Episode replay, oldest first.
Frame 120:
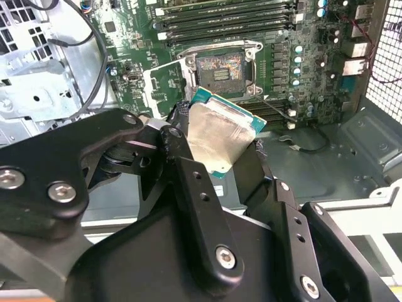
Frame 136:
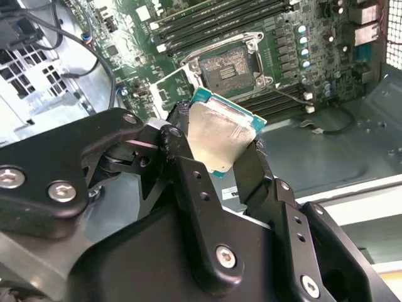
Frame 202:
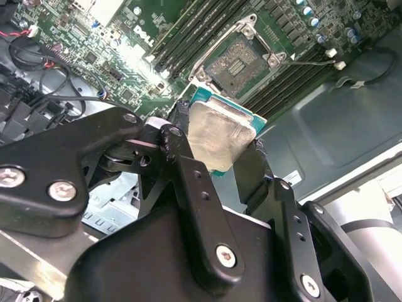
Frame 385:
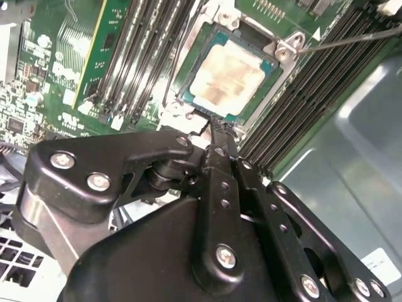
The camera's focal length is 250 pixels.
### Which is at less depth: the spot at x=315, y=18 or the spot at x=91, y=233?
spot at x=91, y=233

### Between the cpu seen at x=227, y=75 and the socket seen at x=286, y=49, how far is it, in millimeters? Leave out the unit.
41

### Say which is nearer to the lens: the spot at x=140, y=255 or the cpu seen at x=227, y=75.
spot at x=140, y=255

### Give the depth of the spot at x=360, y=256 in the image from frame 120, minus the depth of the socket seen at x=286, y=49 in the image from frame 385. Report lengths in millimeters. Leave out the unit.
-74

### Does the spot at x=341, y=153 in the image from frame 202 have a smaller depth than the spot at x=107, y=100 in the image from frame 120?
yes

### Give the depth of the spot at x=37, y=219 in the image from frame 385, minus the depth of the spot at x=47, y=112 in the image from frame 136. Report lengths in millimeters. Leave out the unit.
-187

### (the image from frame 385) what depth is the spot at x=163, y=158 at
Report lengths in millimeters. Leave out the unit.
102

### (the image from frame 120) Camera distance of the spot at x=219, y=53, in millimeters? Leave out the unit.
296

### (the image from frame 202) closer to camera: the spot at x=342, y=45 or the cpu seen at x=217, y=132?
cpu seen at x=217, y=132

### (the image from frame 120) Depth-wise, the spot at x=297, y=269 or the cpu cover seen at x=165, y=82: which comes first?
spot at x=297, y=269

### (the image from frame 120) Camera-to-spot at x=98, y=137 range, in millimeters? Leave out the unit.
84

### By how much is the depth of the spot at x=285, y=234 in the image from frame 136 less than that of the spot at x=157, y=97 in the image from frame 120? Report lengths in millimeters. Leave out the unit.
249

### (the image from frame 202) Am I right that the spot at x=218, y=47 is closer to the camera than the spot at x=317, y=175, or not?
no

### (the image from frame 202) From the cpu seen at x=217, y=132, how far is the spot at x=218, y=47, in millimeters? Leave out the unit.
175

